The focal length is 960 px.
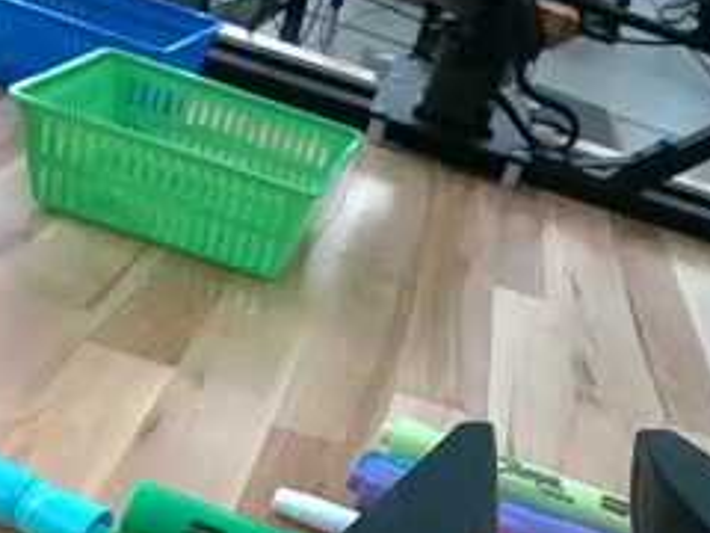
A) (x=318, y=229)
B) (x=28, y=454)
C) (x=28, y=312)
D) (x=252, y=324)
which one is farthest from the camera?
(x=318, y=229)

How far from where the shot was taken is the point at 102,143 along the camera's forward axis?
1.565 ft

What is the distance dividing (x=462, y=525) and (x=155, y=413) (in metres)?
0.32

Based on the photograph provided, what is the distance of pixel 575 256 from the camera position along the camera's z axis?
0.65 m

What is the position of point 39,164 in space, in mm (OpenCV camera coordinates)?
(-150, -49, 493)

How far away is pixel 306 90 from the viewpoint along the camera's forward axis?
0.76m

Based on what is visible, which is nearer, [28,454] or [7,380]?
[28,454]

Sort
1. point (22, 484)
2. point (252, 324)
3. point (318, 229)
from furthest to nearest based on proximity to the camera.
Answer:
point (318, 229), point (252, 324), point (22, 484)

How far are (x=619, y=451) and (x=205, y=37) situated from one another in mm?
397

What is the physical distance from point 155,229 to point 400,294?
131 mm

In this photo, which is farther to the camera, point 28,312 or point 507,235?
point 507,235

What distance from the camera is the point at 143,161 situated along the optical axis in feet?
1.57

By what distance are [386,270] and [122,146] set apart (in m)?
0.16

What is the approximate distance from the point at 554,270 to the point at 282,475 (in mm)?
303

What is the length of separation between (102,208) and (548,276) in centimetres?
27.0

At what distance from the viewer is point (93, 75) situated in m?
0.56

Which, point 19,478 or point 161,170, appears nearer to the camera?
point 19,478

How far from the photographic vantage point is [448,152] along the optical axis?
2.454 feet

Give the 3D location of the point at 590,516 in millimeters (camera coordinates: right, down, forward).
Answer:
(91, 97, 358)

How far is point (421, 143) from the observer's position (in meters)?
0.75

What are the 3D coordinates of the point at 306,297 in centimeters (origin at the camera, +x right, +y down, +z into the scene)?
(-2.3, 1.6, 49.8)

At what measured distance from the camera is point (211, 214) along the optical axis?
487 mm

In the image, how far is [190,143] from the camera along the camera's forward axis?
1.953 feet
